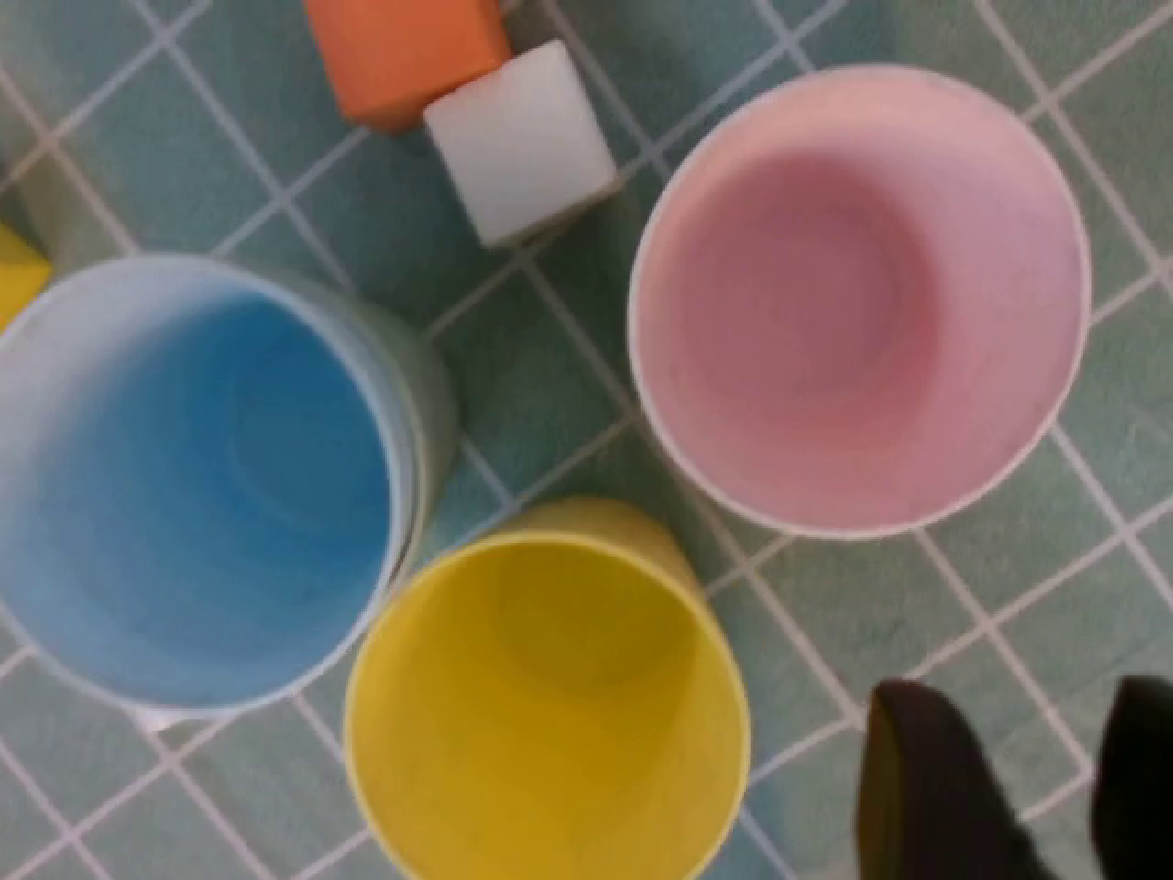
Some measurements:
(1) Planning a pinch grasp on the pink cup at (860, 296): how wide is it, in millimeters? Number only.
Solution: 78
